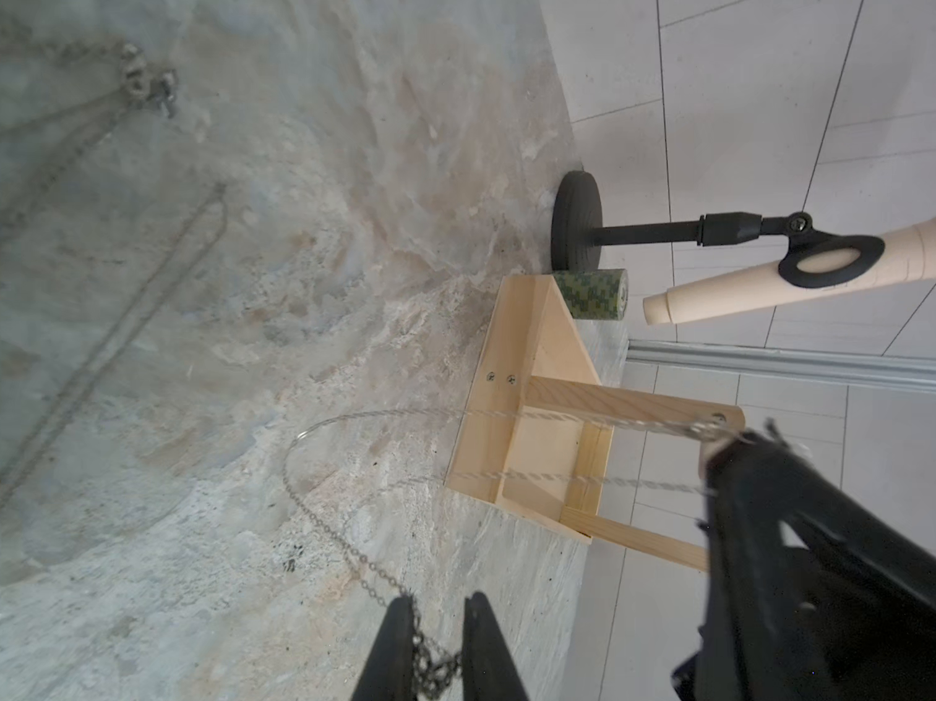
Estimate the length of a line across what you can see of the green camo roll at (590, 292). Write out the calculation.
Real size: about 3.6 cm
Edge pixels: (590, 272), (590, 319)
Size in the image = 319 - 272 = 47 px
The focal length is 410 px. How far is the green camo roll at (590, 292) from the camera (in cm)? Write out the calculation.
Depth = focal length * real size / size in the image = 410 * 3.6 / 47 = 31.4 cm
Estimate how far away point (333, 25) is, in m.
0.16
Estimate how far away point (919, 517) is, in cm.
55.3
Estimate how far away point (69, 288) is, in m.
0.10
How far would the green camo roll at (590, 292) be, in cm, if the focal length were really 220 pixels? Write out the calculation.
Depth = focal length * real size / size in the image = 220 * 3.6 / 47 = 16.9 cm
